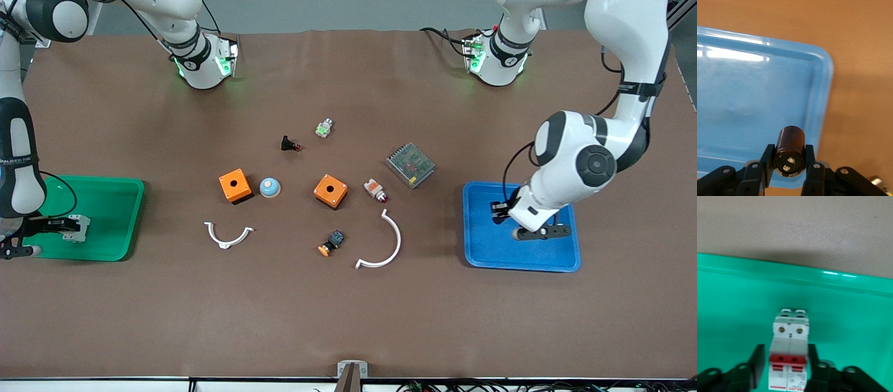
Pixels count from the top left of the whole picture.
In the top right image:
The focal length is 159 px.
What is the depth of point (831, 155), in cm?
32.6
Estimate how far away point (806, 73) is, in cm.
28.6
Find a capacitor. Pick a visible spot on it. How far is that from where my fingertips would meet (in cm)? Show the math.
Where the fingertips would meet: pixel (789, 159), depth ≈ 16.4 cm
Capacitor: pixel (790, 141), depth ≈ 14.5 cm
Forward = object depth - fingertip depth = 14.5 - 16.4 = -1.9 cm
Right of the fingertips ≈ 0.2 cm
Down from the fingertips ≈ -2.4 cm
Total distance = sqrt(forward^2 + right^2 + down^2) = sqrt((-1.9)^2 + 0.2^2 + (-2.4)^2) = 3.1 cm
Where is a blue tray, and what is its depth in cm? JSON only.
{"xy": [729, 102], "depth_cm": 29.1}
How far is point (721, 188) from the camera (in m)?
0.10
